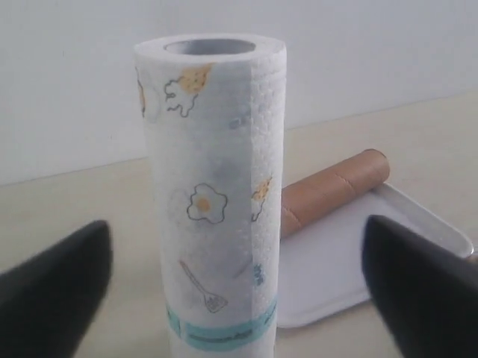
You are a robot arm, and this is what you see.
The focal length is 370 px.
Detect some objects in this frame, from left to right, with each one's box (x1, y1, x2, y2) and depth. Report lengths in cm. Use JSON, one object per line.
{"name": "white paper towel roll", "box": [135, 34, 286, 358], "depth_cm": 17.0}
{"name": "white tray", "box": [278, 184, 474, 328], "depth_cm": 37.3}
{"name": "brown cardboard tube", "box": [281, 149, 390, 238], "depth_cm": 42.9}

